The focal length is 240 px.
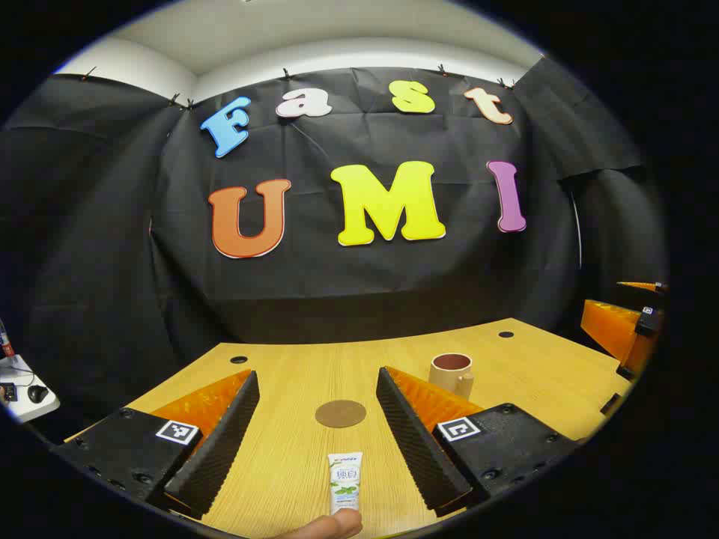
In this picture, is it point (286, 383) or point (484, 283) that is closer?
point (286, 383)

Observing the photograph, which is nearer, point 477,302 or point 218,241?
point 218,241

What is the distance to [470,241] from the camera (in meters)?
0.702

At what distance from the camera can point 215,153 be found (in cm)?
66.4

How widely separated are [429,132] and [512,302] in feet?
2.446

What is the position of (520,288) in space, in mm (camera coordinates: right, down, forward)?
(589, 72, 725)

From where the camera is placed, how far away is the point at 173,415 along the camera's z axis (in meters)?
0.063

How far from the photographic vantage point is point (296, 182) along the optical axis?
689 mm

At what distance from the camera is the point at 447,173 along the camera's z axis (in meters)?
0.709

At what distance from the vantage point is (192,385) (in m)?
0.366

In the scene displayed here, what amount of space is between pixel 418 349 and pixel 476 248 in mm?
400

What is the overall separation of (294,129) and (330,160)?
21.6 cm

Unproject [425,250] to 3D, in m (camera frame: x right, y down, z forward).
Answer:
(0.202, -0.065, 0.706)

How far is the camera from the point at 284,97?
0.692 metres

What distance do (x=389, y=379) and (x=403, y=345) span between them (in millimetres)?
557

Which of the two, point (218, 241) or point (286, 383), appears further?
point (218, 241)

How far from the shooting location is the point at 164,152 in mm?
599

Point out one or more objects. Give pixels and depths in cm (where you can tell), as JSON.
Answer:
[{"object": "wooden desktop", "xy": [308, 374], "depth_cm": 48.5}, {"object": "white toothpaste tube", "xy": [344, 481]}, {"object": "beige cup", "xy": [451, 373], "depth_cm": 31.3}, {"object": "round brown coaster", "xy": [340, 413], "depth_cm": 33.9}]
